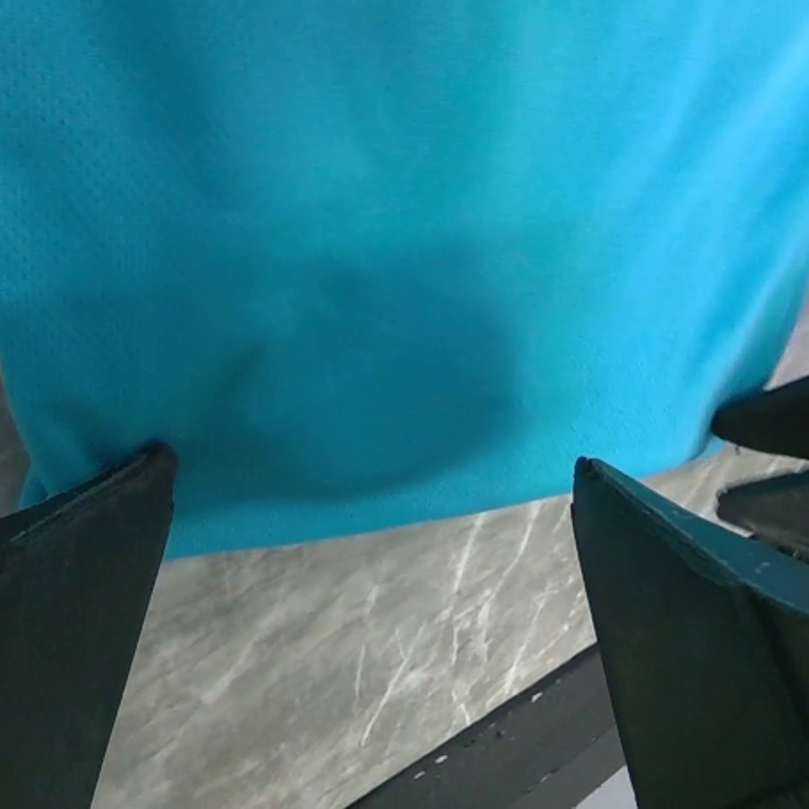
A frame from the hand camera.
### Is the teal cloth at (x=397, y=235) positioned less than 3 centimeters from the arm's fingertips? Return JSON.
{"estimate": false}

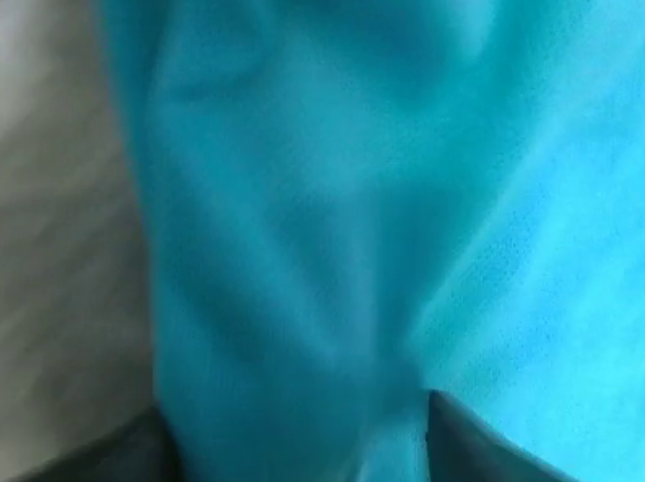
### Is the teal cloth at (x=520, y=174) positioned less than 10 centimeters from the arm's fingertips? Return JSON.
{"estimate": true}

